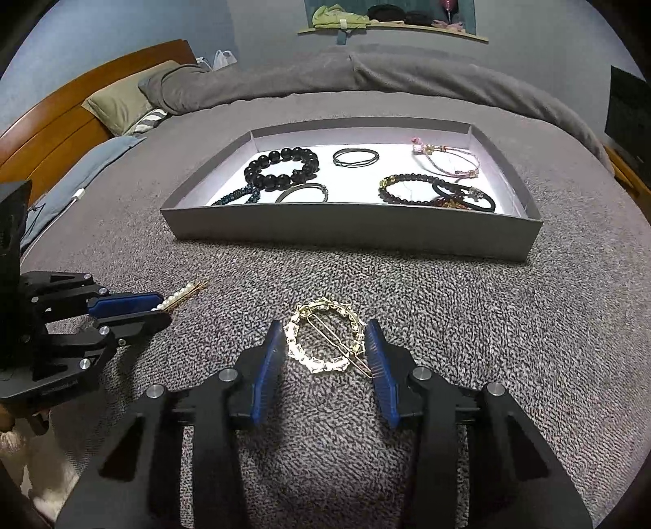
I want to know how far the spot at <148, 281> is from the camera.
0.17 m.
Please report the distance between the lens and the gold clip at pixel <324, 341>.
0.12 m.
Camera-to-spot at <457, 294> range?
0.13 m.
need distance the gold clip at pixel <324, 341> to the spot at <148, 281>
0.15 m.
